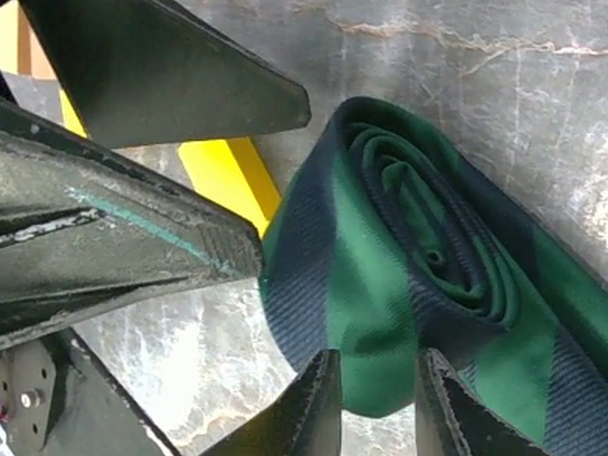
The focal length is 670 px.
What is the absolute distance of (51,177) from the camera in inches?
5.70

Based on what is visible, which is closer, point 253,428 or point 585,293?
point 253,428

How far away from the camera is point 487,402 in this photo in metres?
0.170

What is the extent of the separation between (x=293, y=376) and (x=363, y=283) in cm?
10.9

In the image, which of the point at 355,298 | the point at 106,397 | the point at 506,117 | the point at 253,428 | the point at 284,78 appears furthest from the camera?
the point at 106,397

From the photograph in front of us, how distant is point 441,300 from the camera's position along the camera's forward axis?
0.473 feet

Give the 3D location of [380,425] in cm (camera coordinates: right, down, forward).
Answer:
(2.6, 6.6, 21.9)

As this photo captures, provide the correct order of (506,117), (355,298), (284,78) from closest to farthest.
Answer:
(355,298) → (506,117) → (284,78)

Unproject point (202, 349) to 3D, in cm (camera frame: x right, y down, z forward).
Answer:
(-4.2, 5.2, 28.7)

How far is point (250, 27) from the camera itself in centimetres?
25.0

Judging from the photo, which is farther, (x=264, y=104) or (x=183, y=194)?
(x=264, y=104)

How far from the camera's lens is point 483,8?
0.183m

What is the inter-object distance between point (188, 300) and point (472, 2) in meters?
0.170

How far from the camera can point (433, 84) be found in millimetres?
196

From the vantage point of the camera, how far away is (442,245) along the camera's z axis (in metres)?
0.159

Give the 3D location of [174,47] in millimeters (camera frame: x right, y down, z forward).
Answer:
(-37, -53, 209)

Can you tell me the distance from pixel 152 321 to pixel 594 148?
0.215m

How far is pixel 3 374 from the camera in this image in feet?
1.360

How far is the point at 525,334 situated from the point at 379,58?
9.7cm

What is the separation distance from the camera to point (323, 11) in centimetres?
22.4

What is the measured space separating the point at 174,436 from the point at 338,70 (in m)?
0.184

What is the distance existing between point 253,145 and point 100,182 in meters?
0.113

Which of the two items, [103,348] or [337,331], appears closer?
[337,331]
